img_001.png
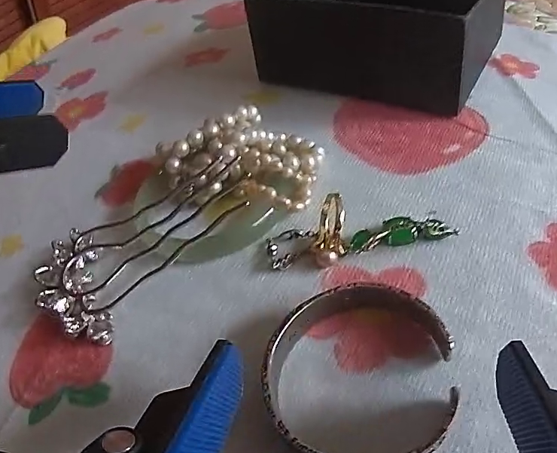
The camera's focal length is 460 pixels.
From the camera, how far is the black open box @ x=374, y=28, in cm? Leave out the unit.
21.3
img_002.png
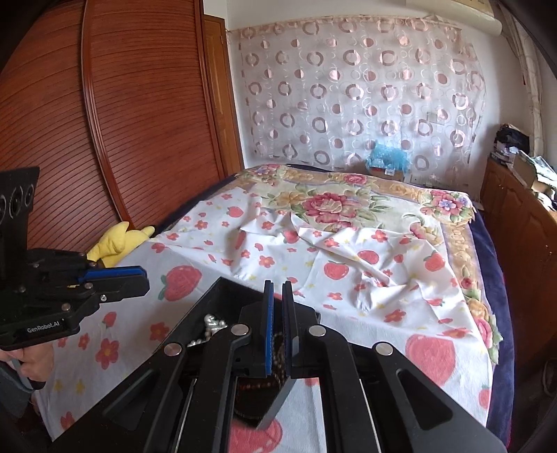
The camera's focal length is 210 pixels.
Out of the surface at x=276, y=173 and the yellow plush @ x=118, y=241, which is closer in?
yellow plush @ x=118, y=241
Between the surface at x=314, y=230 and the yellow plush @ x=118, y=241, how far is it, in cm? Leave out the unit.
70.9
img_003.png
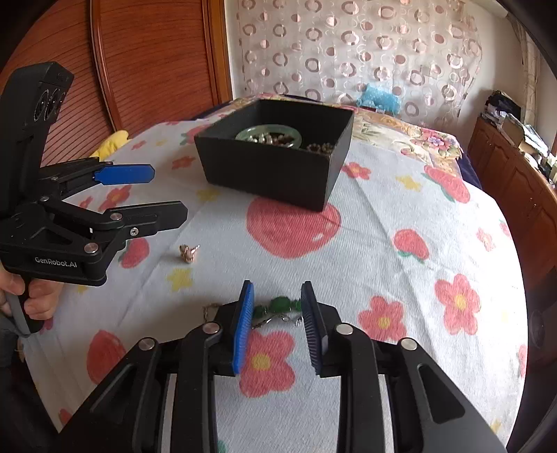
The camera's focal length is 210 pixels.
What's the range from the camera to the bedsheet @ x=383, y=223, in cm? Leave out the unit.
17.1
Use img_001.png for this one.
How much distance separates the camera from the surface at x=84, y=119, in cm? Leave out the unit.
29.3
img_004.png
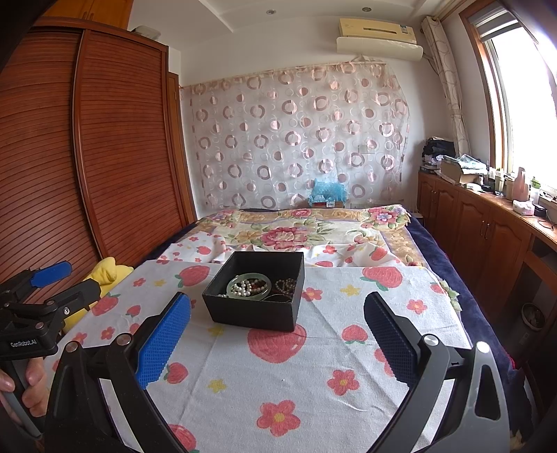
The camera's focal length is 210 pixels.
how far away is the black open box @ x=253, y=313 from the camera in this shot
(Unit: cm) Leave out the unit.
27.0
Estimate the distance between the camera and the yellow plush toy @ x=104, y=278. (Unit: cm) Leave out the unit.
53.4
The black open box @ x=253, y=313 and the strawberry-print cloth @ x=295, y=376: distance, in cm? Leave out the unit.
10.0
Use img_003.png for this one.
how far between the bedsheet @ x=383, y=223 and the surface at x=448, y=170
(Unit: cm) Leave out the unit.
94.7
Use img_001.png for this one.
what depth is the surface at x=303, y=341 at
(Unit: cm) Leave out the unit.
14.8
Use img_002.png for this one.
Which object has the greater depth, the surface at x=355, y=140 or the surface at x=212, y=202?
surface at x=355, y=140
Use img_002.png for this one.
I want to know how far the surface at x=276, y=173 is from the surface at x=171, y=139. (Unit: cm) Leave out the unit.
66.6
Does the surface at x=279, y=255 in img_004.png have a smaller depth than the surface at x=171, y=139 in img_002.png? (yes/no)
yes
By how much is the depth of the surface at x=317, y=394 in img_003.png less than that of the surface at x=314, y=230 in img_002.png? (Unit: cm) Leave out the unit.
73.7
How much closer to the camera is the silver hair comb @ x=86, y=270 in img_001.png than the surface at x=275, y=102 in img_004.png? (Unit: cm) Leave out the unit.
163.0
